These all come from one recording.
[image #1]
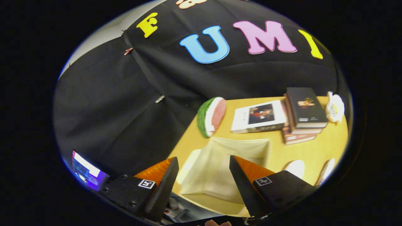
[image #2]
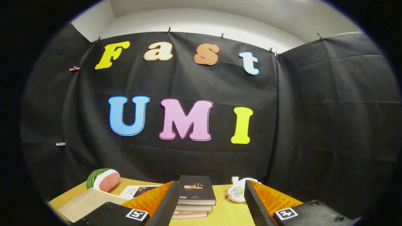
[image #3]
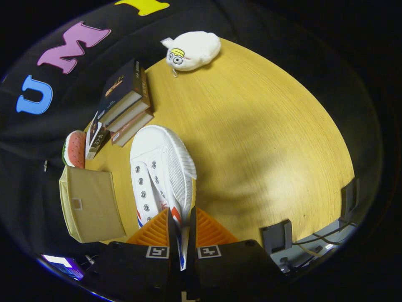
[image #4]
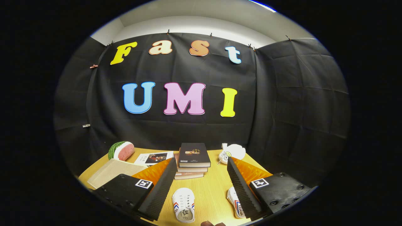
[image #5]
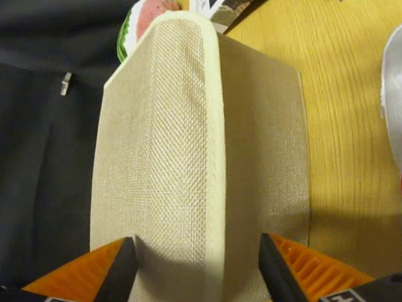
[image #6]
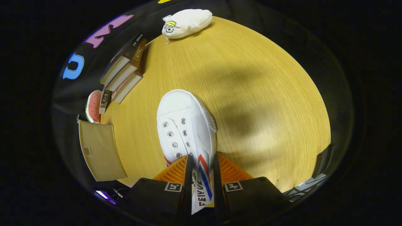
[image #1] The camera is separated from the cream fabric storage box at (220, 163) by 39.9 cm.
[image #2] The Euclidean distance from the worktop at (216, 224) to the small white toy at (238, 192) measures 23.4 cm.
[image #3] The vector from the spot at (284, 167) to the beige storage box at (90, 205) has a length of 49.3 cm.
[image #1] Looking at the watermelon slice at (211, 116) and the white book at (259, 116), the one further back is the watermelon slice.
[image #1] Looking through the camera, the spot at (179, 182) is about 43.0 cm away.
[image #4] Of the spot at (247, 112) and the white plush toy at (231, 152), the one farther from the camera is the spot at (247, 112).
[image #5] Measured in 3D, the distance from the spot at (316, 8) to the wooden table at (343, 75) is 12.1 cm.
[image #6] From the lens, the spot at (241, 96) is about 15.6 cm away.
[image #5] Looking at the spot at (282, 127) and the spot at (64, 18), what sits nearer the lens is the spot at (282, 127).
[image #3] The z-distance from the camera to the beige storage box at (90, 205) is 26.9 cm.
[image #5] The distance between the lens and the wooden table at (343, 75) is 24.2 cm.
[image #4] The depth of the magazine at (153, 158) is 55.5 cm.
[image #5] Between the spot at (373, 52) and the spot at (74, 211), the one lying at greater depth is the spot at (74, 211).
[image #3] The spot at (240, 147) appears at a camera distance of 25.8 cm.
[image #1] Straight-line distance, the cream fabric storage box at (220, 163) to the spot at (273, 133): 29.7 cm.
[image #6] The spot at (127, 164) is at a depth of 26.1 cm.
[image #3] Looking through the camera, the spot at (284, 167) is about 21.2 cm away.
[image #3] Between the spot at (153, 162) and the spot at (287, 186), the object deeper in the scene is the spot at (287, 186).
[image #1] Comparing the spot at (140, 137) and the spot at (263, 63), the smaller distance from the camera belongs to the spot at (263, 63).
